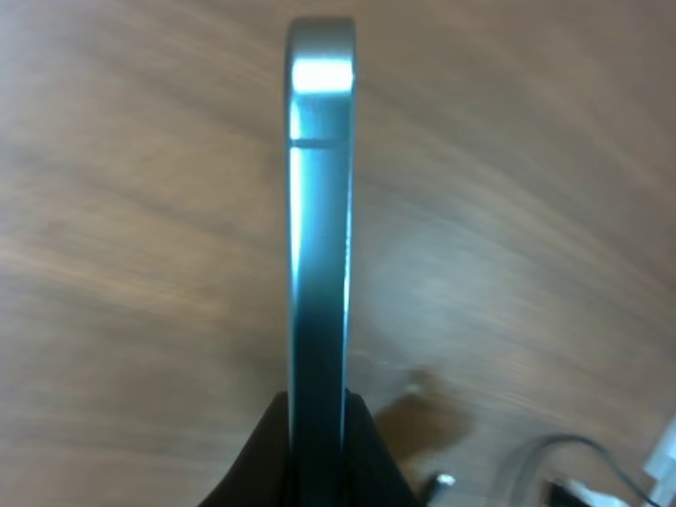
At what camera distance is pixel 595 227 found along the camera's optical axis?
1.150 ft

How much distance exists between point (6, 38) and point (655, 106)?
398 mm

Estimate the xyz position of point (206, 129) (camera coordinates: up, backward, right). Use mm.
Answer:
(59, -217, -63)

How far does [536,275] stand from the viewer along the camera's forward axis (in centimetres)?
33.9

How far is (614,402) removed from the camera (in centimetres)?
43.2

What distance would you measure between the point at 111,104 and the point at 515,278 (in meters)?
0.275

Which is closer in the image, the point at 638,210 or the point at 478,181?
the point at 478,181

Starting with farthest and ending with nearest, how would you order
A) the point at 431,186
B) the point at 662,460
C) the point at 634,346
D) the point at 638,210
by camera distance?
the point at 662,460 → the point at 634,346 → the point at 638,210 → the point at 431,186

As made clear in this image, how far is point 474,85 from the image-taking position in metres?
0.271

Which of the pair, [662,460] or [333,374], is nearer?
[333,374]

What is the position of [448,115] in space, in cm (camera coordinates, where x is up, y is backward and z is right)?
(8.0, -27.0, 6.4)

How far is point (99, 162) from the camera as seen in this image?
203 mm

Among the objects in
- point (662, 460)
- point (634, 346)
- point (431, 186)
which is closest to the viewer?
point (431, 186)

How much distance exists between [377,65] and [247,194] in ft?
0.318

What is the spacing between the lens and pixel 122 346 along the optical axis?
231 millimetres

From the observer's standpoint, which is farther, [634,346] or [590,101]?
[634,346]

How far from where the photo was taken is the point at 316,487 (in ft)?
0.229

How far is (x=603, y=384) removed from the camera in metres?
0.415

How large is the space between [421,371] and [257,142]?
0.192 m

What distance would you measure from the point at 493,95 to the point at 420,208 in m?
0.081

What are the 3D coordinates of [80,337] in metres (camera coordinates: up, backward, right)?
(-0.042, -0.221, -0.127)

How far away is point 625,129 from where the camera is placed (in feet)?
1.093

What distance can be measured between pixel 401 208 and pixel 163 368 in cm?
16.2
